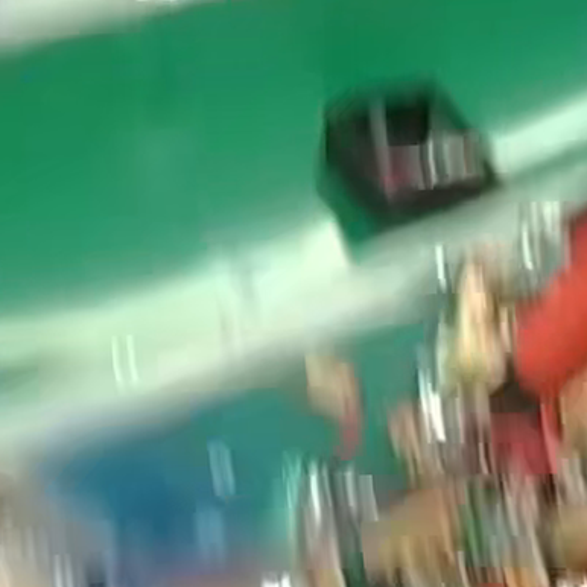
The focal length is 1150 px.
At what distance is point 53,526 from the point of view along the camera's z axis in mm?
547

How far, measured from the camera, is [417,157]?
73.3 centimetres

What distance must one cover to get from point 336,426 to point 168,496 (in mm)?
95

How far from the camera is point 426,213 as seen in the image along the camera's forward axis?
735 mm

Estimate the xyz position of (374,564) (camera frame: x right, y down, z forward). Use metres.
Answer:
(0.037, 0.126, 0.532)

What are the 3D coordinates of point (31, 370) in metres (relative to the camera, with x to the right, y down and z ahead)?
(-0.235, 0.069, 1.015)

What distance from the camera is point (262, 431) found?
0.59 m

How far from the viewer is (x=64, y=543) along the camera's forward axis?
544mm

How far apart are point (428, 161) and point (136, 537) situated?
0.31 meters

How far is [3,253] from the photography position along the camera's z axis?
95.5 cm

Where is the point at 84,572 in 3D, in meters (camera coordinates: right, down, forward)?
(-0.098, 0.131, 0.534)

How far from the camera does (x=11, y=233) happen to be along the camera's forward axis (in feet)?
3.11

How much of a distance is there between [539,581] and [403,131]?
353 millimetres

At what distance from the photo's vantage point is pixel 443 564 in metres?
0.53

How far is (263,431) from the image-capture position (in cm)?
59.2

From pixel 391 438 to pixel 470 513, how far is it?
0.251 ft
